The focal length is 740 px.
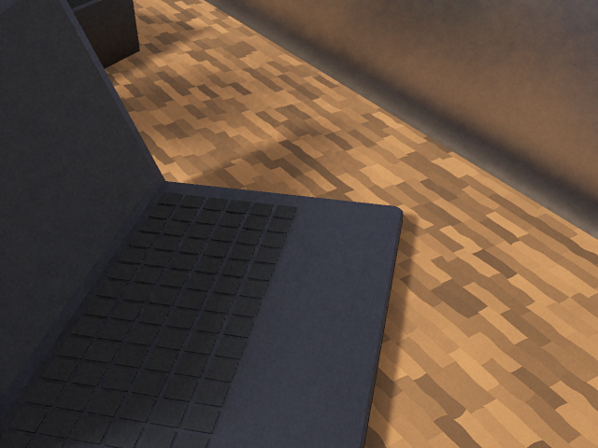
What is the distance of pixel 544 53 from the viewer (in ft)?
1.927

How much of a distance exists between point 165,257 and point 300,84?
0.335m

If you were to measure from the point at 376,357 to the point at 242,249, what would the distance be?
139 mm

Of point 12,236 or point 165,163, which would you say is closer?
point 12,236

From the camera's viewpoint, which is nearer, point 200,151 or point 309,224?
point 309,224

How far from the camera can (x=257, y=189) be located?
0.627 metres

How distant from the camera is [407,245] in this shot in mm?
562

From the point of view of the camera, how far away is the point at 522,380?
17.71 inches

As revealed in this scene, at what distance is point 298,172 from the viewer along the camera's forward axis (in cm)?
65.1

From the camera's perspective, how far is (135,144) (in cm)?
58.9

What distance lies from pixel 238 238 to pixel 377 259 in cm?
10.4

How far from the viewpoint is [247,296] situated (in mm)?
496

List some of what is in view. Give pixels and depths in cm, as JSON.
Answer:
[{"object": "laptop", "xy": [166, 278], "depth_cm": 51.1}]

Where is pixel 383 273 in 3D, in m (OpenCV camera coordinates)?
(0.059, 0.034, 0.516)

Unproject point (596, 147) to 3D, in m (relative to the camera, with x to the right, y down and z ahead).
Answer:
(0.231, -0.059, 0.574)

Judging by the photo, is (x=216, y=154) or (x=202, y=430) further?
(x=216, y=154)

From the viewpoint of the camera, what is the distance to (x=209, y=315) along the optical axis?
48.1 cm

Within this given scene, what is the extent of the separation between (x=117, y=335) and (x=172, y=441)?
0.094m
